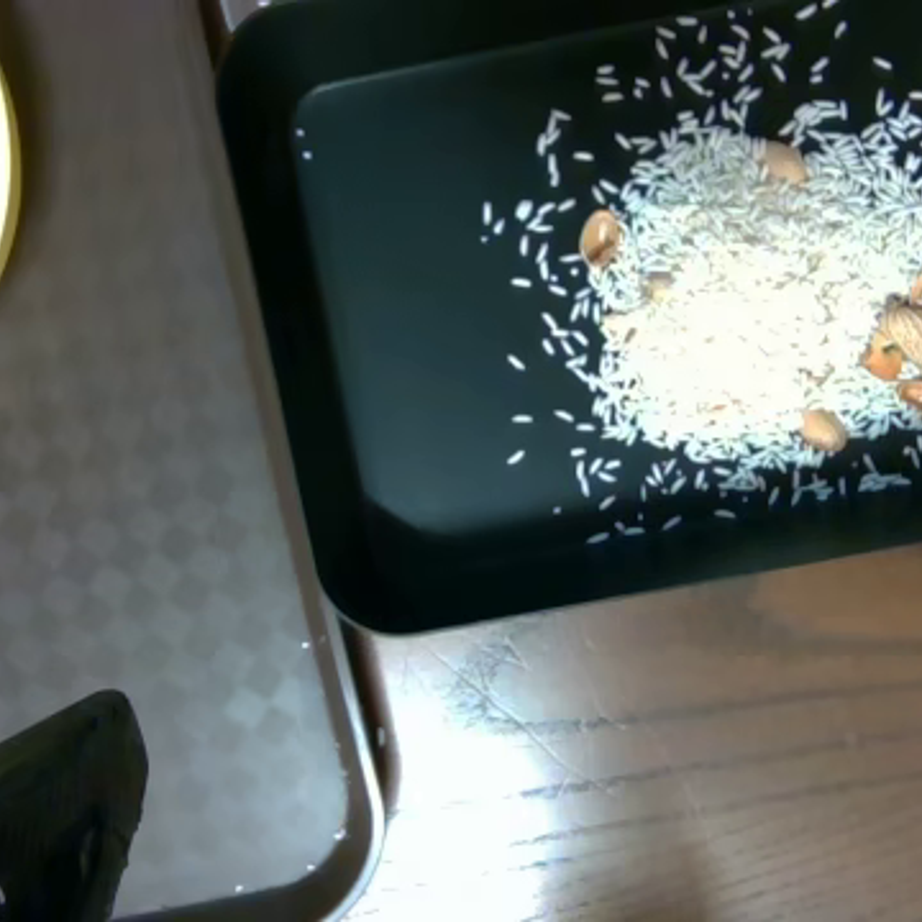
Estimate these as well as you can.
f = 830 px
Current distance from fingertips to the black tray seen at 449,549?

19 centimetres.

